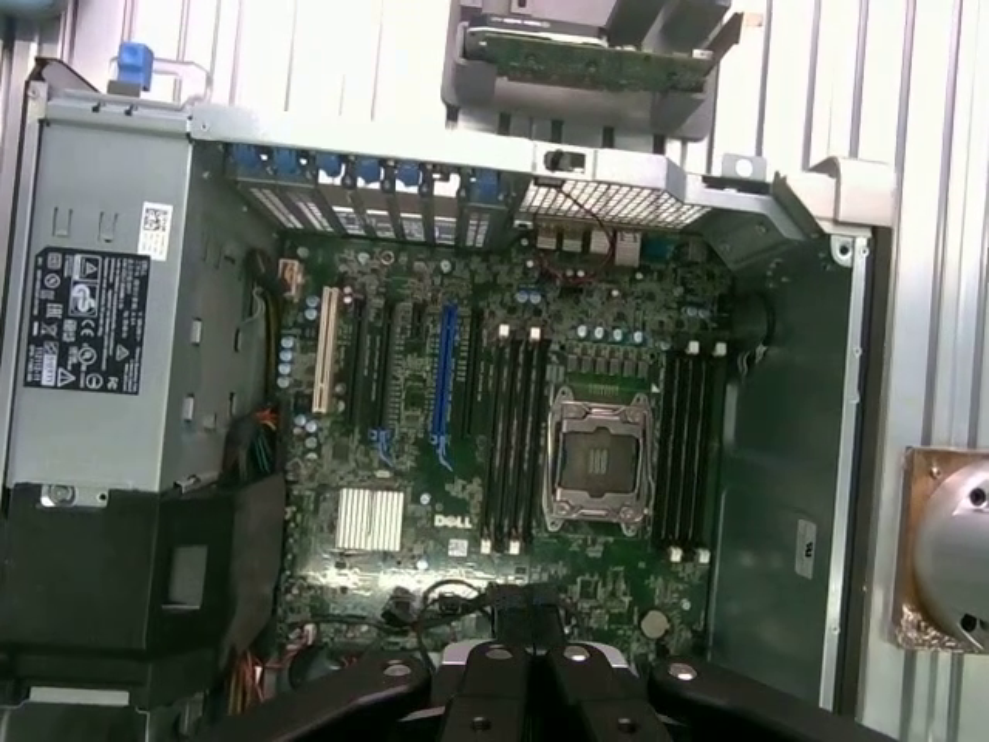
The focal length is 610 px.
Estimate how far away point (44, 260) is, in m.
0.272
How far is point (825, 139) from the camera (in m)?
0.480
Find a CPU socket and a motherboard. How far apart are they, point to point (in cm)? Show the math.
CPU socket: pixel (598, 444), depth ~ 43.7 cm
Motherboard: pixel (502, 416), depth ~ 43.4 cm
Offset in the image plane ~ 7.2 cm
Depth offset = 43.7 - 43.4 = 0.3 cm
Total distance = sqrt(offset in the image plane**2 + depth offset**2) = sqrt(7.2**2 + 0.3**2) = 7.2 cm
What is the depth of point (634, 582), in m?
0.441
